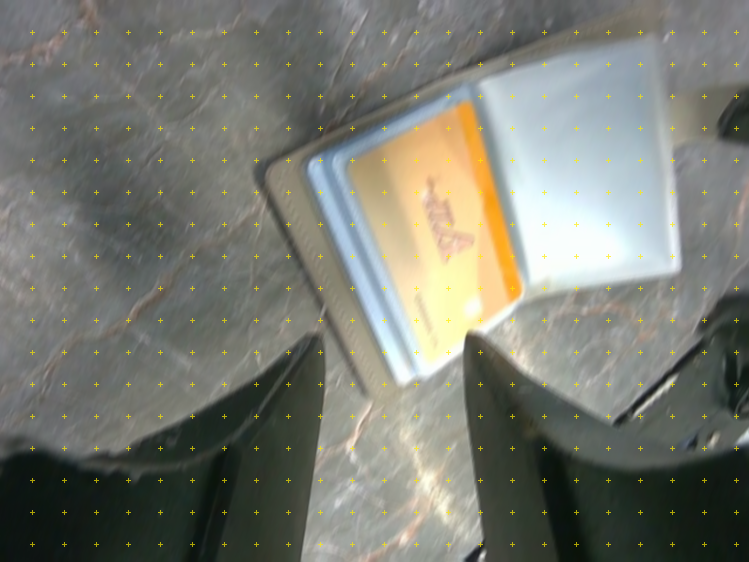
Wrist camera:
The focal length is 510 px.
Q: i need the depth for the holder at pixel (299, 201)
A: About 16.0 centimetres.
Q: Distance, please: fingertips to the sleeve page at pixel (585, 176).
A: About 10.1 centimetres.
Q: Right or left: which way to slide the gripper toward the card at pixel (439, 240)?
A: Right.
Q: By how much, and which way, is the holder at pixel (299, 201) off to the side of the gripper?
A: Left: 2.9 centimetres.
